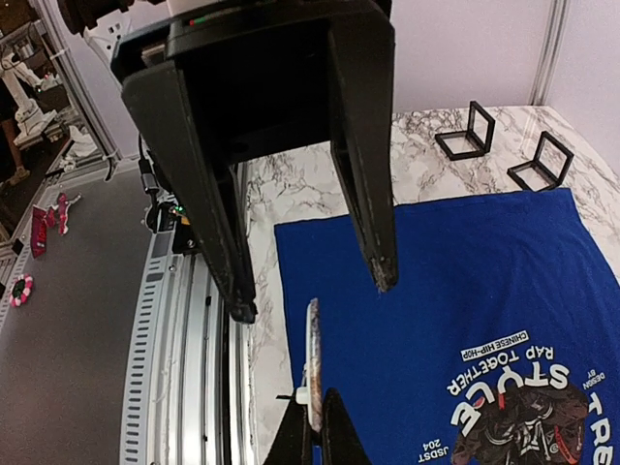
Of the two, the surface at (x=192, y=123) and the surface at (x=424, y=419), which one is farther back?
The surface at (x=424, y=419)
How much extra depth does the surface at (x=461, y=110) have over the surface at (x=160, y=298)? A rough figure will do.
About 192 mm
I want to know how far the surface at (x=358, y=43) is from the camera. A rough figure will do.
About 83 mm
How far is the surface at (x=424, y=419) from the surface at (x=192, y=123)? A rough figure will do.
About 323 mm
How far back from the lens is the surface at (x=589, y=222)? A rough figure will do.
About 397 mm
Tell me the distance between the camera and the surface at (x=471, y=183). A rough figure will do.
About 477 mm
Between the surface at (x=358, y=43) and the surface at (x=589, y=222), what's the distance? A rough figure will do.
About 534 mm
